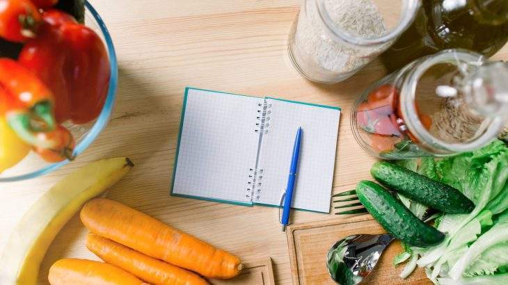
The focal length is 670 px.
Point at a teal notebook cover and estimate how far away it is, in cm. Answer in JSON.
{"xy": [253, 150], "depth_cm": 88.3}
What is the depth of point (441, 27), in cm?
80.1
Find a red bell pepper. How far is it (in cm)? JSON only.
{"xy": [69, 67], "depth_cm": 69.5}
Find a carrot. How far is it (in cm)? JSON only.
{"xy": [156, 239], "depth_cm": 85.0}
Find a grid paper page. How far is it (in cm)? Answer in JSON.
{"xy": [217, 145], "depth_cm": 88.0}
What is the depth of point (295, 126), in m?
0.893
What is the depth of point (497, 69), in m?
0.736
